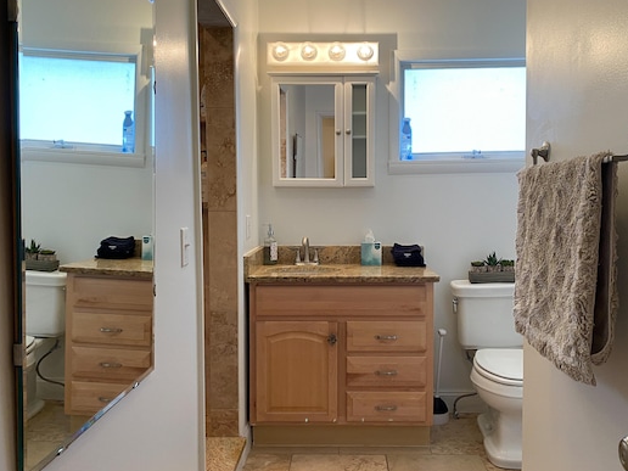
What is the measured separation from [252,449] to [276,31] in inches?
92.2

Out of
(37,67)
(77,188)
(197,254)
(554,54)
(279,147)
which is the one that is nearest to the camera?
(37,67)

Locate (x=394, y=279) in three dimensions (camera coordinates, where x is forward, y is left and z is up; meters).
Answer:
(2.30, -0.40, -0.22)

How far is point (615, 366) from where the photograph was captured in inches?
37.0

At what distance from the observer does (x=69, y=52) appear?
2.68ft

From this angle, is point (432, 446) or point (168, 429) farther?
point (432, 446)

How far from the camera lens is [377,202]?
111 inches

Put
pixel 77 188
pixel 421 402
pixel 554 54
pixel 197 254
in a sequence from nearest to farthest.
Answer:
1. pixel 77 188
2. pixel 554 54
3. pixel 197 254
4. pixel 421 402

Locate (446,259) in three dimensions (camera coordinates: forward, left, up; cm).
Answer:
(279, -80, -15)

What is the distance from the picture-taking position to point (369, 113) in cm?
271

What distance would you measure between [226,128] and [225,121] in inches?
1.3

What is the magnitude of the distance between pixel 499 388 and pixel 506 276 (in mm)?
724

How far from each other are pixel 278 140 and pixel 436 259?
3.89 ft

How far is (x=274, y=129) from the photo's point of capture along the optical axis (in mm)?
2770

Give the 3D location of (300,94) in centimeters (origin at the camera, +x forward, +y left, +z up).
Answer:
(275, 8, 83)

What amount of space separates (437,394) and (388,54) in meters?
2.07

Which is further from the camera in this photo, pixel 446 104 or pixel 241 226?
pixel 446 104

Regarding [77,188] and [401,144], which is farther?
[401,144]

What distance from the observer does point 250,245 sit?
8.45 feet

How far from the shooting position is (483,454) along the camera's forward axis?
7.64 ft

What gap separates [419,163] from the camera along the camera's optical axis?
2.78 metres

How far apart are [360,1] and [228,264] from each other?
1731 millimetres

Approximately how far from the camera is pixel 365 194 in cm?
282
